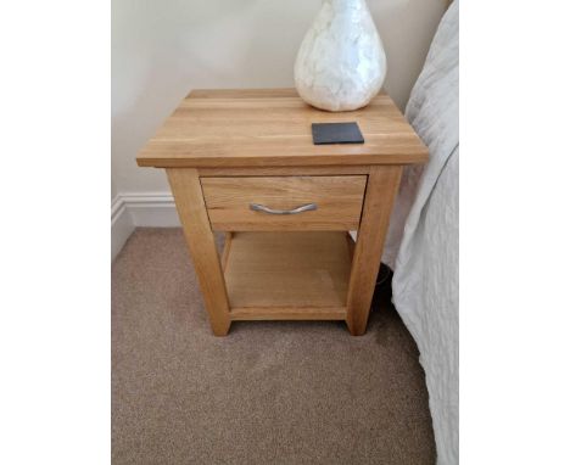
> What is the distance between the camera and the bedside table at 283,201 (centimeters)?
79.3
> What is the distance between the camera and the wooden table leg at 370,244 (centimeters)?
85.8
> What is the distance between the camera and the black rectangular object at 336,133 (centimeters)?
77.1
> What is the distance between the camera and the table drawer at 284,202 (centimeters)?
79.5
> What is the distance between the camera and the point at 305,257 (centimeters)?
121.4
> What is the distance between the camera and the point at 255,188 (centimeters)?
77.7
